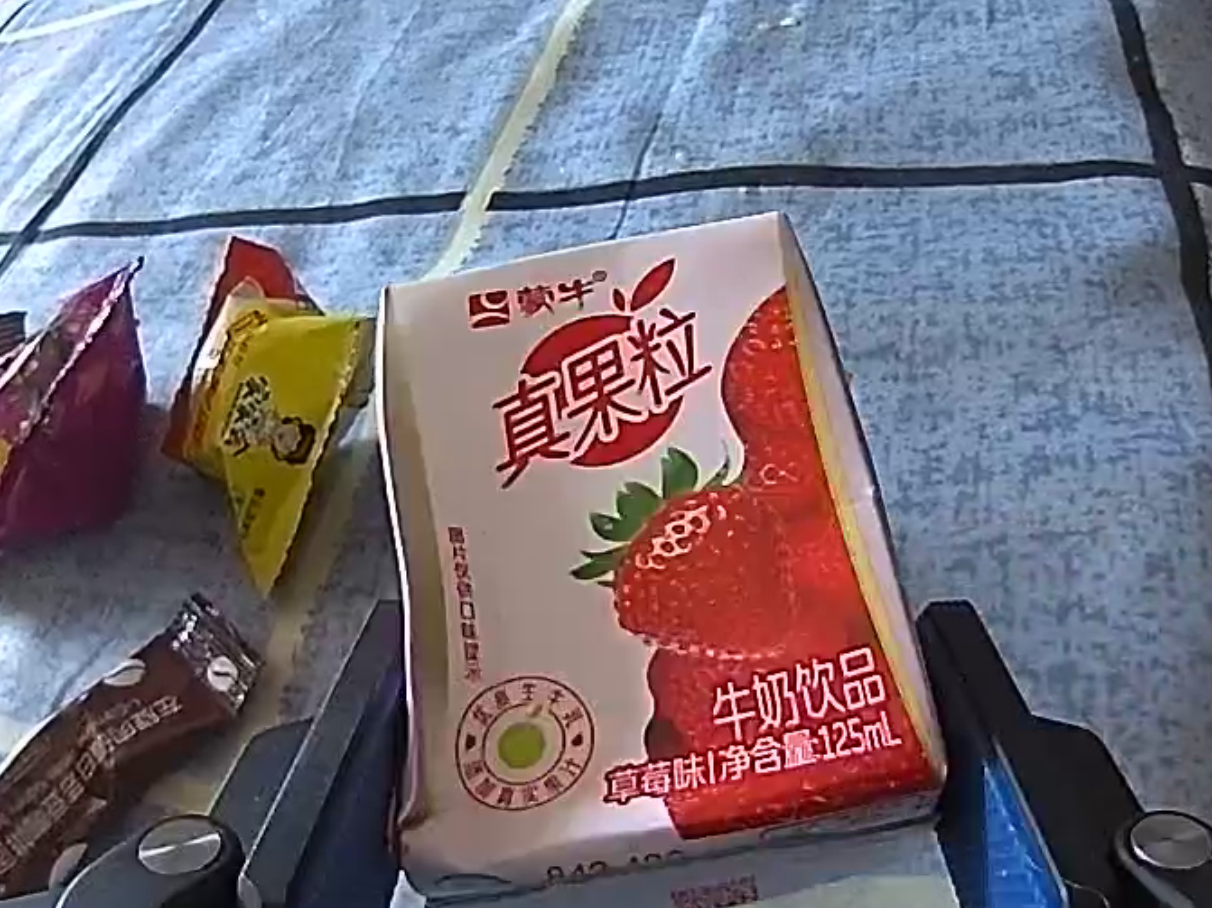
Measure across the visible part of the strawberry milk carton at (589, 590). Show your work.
True size ≈ 4.7 cm
Endpoints: (408, 632), (882, 524)
Size in the image = √((882 - 408)² + (632 - 524)²) = 486 px
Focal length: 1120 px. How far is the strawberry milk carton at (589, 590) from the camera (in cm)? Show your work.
Distance = focal length × true size / size in the image = 1120 × 4.7 / 486 = 10.8 cm
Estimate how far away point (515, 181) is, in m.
0.267
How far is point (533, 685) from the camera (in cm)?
10.0
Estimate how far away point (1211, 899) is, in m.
0.067
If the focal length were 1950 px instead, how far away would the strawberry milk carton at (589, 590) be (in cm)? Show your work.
Distance = focal length × true size / size in the image = 1950 × 4.7 / 486 = 18.9 cm
